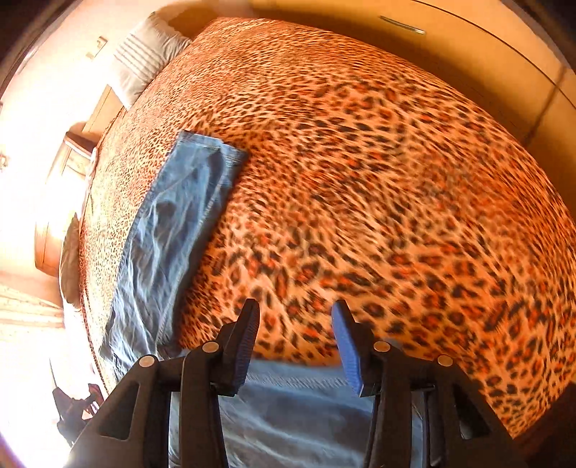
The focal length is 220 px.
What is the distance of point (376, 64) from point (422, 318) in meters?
0.343

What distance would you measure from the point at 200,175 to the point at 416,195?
288mm

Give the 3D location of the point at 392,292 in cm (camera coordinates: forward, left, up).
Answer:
(18.3, -8.9, -4.1)

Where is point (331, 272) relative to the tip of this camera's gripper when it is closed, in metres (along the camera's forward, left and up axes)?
(0.079, -0.035, 0.012)

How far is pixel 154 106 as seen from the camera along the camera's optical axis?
1.767 ft

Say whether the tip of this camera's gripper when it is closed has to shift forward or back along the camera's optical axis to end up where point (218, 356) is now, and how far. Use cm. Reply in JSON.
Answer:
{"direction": "back", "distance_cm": 5.6}

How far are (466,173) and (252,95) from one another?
0.337 meters

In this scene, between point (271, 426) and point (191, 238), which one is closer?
point (271, 426)

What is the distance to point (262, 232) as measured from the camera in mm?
245

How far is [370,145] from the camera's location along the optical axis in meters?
0.214

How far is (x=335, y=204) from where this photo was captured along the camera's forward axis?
218mm

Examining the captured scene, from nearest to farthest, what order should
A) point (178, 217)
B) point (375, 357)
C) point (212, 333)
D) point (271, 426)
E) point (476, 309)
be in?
point (375, 357) < point (476, 309) < point (271, 426) < point (212, 333) < point (178, 217)

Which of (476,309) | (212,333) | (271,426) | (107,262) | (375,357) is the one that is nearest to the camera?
(375,357)

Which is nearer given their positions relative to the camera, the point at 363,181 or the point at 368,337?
the point at 368,337

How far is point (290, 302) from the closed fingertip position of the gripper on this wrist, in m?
0.093

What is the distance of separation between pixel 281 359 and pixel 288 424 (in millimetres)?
80

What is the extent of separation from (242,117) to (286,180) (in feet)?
0.516

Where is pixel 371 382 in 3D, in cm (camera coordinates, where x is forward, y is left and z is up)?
(6.4, -2.8, -4.8)

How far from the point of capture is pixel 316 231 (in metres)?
0.220

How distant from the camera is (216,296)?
259 mm

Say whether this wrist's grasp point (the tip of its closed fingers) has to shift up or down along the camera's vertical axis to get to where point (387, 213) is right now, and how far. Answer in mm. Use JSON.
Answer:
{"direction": "up", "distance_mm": 68}

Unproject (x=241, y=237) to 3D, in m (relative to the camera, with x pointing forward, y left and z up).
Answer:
(0.255, 0.061, 0.011)

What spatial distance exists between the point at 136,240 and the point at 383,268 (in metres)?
0.426

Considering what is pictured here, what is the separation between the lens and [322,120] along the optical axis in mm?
243

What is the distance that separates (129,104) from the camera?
768 millimetres

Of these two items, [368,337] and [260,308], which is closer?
[368,337]

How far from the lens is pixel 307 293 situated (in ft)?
0.702
